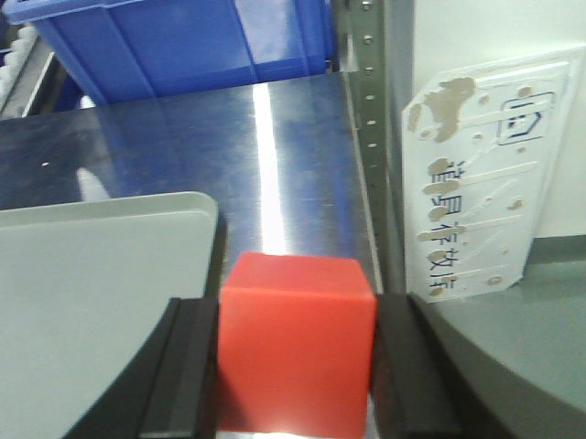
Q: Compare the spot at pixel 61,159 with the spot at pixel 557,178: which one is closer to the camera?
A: spot at pixel 61,159
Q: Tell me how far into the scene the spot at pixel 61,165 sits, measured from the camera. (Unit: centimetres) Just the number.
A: 50.3
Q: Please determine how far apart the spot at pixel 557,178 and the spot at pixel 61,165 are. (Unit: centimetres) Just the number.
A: 91.0
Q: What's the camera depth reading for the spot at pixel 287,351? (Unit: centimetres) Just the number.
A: 9.7
